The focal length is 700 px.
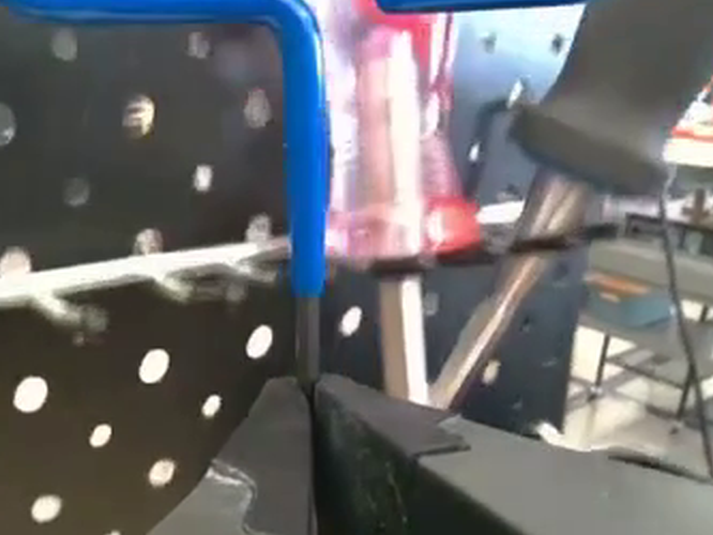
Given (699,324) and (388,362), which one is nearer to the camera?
(388,362)

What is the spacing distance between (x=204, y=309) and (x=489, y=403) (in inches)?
3.92

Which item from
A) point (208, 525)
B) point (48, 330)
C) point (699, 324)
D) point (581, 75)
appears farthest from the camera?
point (699, 324)

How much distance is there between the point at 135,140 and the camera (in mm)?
127

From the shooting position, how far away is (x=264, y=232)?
0.490 feet

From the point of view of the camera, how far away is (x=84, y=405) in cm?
13.1

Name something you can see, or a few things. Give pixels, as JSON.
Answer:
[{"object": "blue T-handled hex key", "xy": [300, 33]}]

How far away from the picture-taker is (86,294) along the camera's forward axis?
4.98 inches

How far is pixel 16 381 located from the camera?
0.121m

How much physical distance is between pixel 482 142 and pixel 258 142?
0.227 ft

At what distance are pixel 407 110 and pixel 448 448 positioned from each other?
0.075 metres

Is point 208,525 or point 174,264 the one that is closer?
point 208,525

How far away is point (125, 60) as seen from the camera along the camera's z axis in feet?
0.403

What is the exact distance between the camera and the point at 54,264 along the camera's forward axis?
0.399 ft

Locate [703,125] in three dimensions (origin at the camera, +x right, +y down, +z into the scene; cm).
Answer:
(90.4, -37.4, 199.6)

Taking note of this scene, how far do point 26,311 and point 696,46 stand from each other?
0.446ft

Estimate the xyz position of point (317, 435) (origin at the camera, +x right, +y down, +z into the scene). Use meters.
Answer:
(-0.005, 0.022, 0.089)

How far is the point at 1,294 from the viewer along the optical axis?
0.116 m
